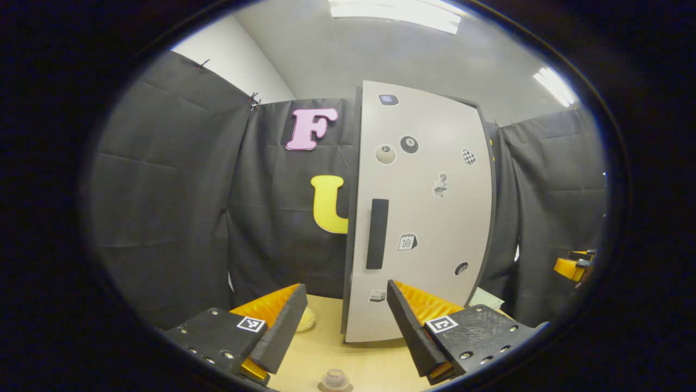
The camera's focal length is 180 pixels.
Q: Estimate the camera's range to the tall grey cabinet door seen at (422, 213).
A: Roughly 35.3 cm
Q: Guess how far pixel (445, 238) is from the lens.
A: Roughly 34.6 cm
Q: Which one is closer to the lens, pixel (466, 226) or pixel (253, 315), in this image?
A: Pixel (253, 315)
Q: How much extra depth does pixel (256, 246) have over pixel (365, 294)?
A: Roughly 47.4 cm
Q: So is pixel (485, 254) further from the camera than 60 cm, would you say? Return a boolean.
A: False
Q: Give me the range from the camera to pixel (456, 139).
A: Roughly 34.5 cm
